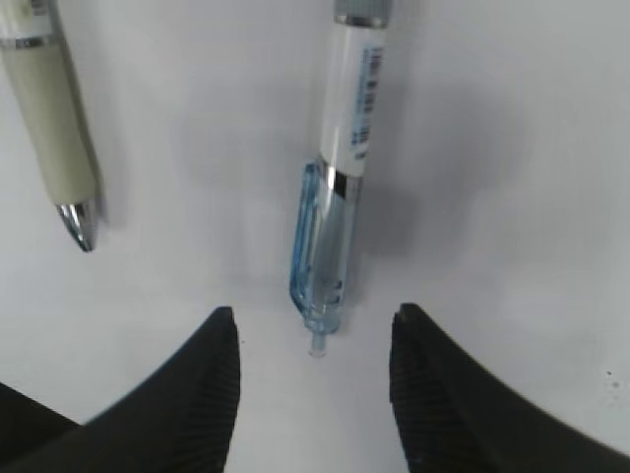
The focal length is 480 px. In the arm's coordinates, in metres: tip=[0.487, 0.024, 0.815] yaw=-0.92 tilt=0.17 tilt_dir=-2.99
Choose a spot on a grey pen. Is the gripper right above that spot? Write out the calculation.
Grey pen: at (30, 36)
Going straight down, the gripper lands at: (315, 283)
Gap right in the image ≈ -0.063 m
Gap up in the image ≈ 0.063 m
Image right, in the arm's axes = (cos(yaw), sin(yaw)) = (cos(-0.92), sin(-0.92)) = (0.606, -0.796)
Image up, in the arm's axes = (-sin(yaw), cos(yaw)) = (0.796, 0.606)
Move = gap right · image right + gap up · image up = -0.063 · (0.606, -0.796) + 0.063 · (0.796, 0.606) = (0.012, 0.088) m
New position = tip + move = (0.487, 0.024) + (0.012, 0.088) = (0.499, 0.112) m
Length of the move = √(0.012² + 0.088²) = 0.089 m
Lined up (within 0.02 m)? 0.089 ≥ 0.02, so no
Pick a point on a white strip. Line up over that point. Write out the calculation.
White strip: at (357, 46)
Going straight down, the gripper lands at: (315, 283)
Gap right in the image ≈ 0.009 m
Gap up in the image ≈ 0.063 m
Image right, in the arm's axes = (cos(yaw), sin(yaw)) = (cos(-0.92), sin(-0.92)) = (0.606, -0.796)
Image up, in the arm's axes = (-sin(yaw), cos(yaw)) = (0.796, 0.606)
Move = gap right · image right + gap up · image up = 0.009 · (0.606, -0.796) + 0.063 · (0.796, 0.606) = (0.056, 0.031) m
New position = tip + move = (0.487, 0.024) + (0.056, 0.031) = (0.543, 0.055) m
Length of the move = √(0.056² + 0.031²) = 0.064 m
Lined up to begin with (within 0.02 m)? 0.064 ≥ 0.02, so no
